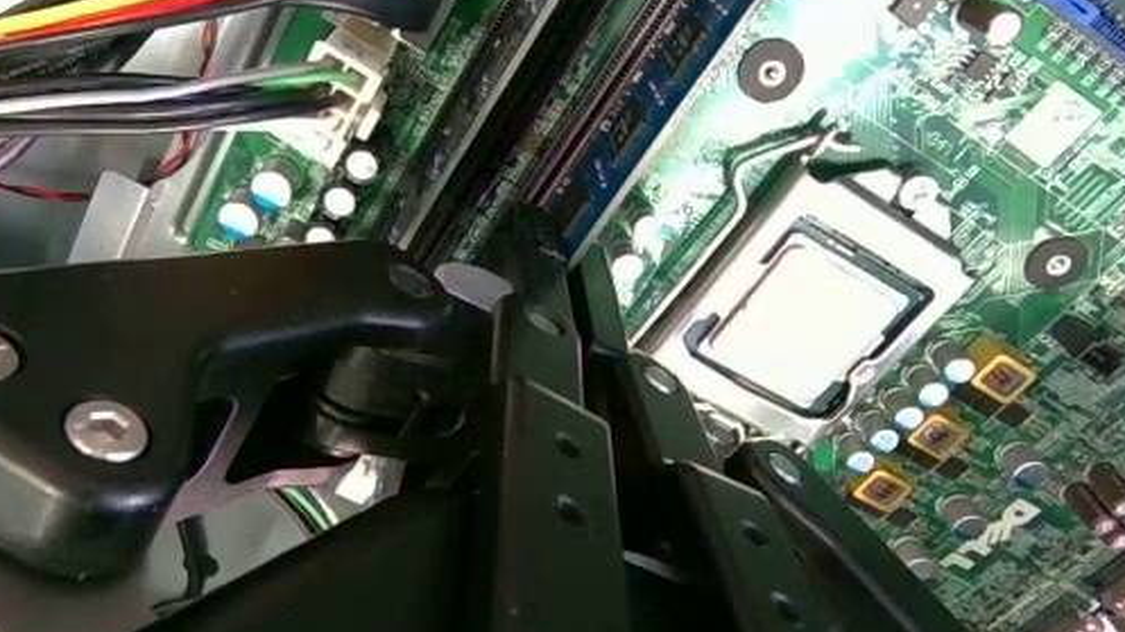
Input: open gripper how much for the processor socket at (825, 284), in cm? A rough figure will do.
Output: 6 cm.
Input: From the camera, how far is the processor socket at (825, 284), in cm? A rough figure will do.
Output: 18 cm.
